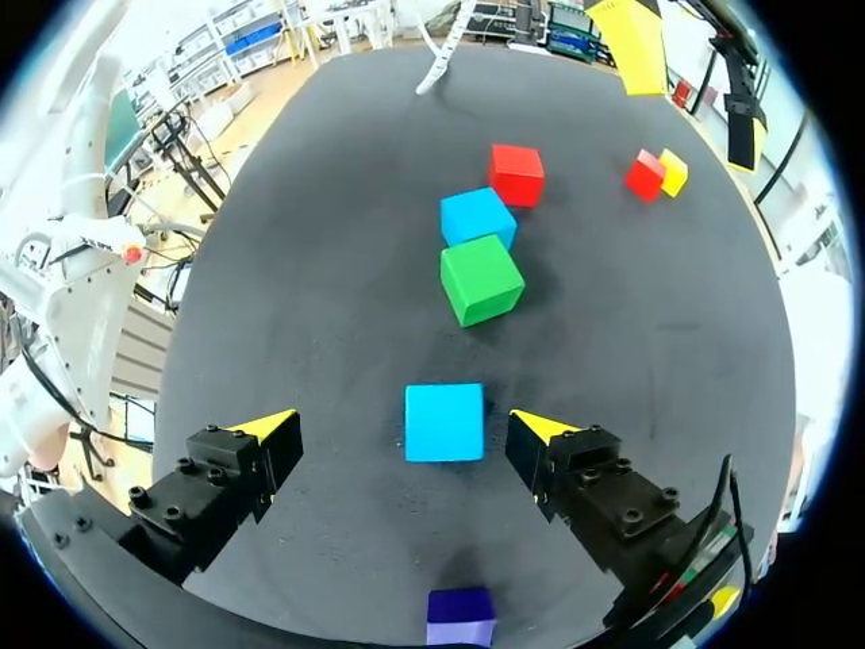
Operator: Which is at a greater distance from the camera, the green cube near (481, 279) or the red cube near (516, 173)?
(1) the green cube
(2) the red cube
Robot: (2)
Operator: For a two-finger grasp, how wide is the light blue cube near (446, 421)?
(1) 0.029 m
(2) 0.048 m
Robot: (1)
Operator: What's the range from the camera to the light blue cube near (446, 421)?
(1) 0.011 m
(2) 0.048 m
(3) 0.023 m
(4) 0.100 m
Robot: (4)
